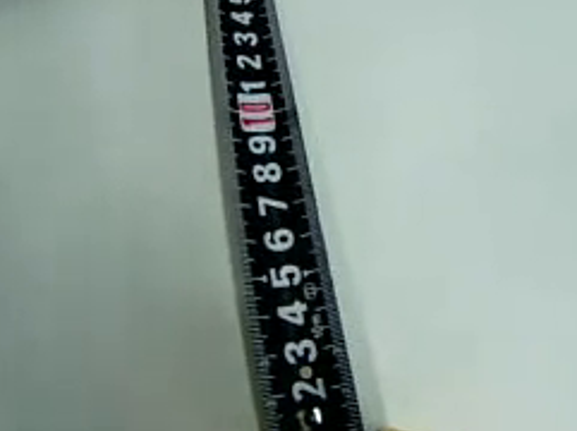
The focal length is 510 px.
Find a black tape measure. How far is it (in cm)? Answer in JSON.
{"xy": [298, 348], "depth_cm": 12.4}
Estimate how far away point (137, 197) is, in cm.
15.5
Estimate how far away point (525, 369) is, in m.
0.13
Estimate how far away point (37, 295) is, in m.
0.15
